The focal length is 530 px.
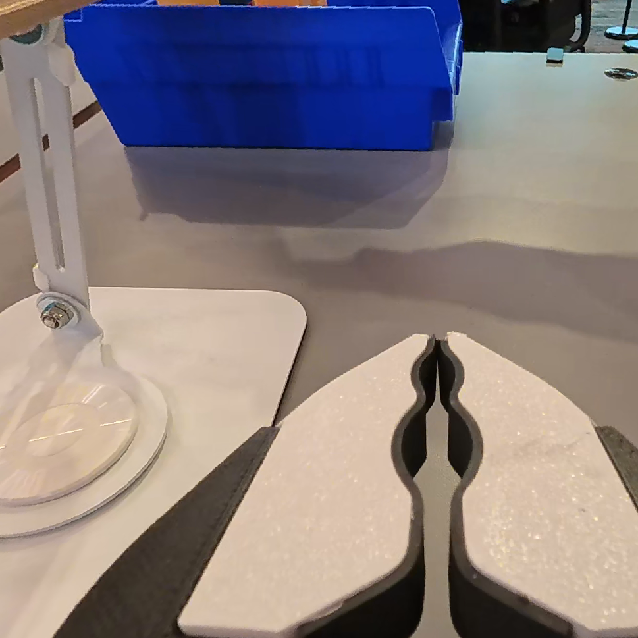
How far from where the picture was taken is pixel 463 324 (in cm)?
27.6

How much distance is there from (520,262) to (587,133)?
0.217 meters

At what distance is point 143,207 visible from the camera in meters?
0.430

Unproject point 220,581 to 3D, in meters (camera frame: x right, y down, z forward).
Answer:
(-0.012, 0.034, 0.069)

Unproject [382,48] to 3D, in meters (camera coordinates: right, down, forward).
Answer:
(0.052, -0.187, 0.400)

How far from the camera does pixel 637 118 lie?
458mm

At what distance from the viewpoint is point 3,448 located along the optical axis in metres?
0.246

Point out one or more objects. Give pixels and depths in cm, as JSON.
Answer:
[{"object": "grey table", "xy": [595, 366], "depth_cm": 23.6}, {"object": "bin", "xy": [274, 79], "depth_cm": 44.1}, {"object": "white stand", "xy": [54, 174], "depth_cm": 25.1}]

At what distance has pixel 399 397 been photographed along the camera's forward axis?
0.100 m

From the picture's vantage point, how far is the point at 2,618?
0.195m

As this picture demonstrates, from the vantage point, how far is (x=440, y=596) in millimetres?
168

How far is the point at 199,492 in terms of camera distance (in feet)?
0.279

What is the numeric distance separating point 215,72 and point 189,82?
0.025 metres
